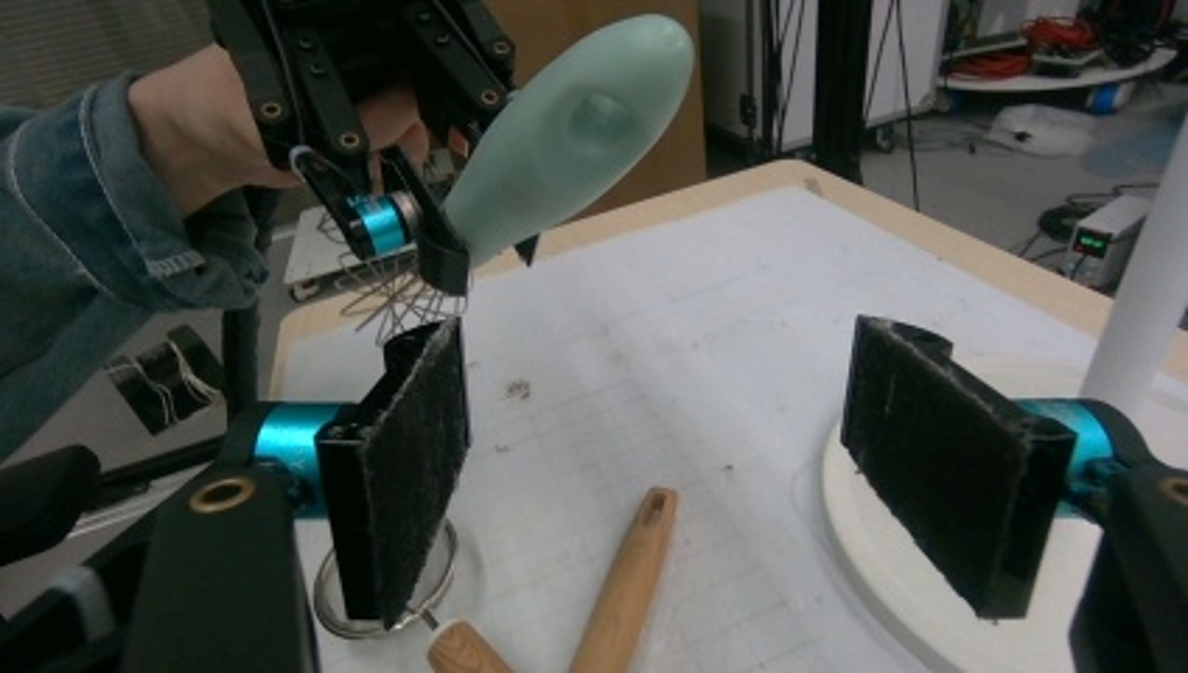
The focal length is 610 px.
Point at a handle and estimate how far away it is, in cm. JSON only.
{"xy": [629, 587], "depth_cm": 26.6}
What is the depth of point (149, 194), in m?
0.244
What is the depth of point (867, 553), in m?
0.267
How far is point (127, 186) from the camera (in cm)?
23.9
